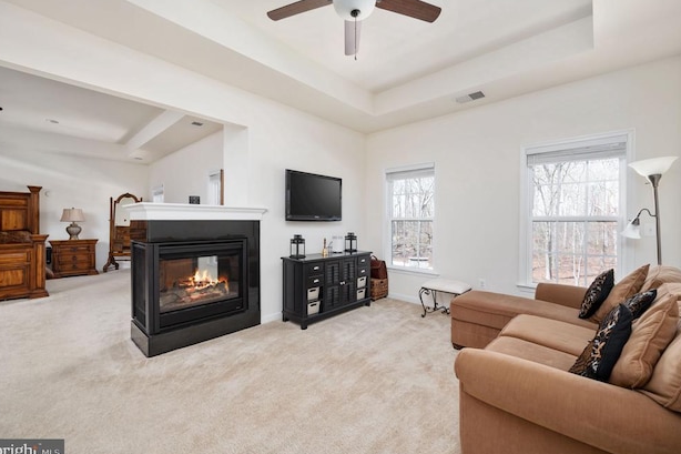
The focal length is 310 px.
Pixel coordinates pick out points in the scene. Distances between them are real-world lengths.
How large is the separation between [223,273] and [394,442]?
2.48 metres

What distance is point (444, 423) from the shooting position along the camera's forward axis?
74.2 inches

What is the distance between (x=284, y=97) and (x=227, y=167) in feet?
3.70

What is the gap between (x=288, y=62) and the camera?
3.24 metres

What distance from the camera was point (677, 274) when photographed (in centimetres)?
202

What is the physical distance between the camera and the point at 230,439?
1.77 meters

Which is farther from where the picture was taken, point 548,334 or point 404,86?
point 404,86

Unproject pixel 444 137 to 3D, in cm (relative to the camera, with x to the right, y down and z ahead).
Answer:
(145, -126, 427)

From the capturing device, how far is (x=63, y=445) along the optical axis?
1703mm

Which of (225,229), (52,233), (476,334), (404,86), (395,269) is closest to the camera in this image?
(476,334)

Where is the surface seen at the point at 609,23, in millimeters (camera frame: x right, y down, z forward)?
(2083, -1572, 2355)

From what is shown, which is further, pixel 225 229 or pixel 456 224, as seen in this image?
pixel 456 224

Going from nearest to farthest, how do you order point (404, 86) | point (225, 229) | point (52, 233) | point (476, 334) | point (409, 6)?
point (409, 6) → point (476, 334) → point (225, 229) → point (404, 86) → point (52, 233)

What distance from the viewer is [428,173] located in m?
4.51

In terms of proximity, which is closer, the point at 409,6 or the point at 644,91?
the point at 409,6

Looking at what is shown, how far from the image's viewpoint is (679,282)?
189cm

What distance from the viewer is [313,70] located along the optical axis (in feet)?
11.5

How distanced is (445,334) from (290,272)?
6.30 ft

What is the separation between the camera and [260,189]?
3752 millimetres

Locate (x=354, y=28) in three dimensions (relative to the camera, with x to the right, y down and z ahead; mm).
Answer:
(104, -1487, 2291)

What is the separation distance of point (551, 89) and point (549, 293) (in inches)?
88.8

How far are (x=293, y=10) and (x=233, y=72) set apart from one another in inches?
52.0

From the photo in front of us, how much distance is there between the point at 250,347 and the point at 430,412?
1793 mm
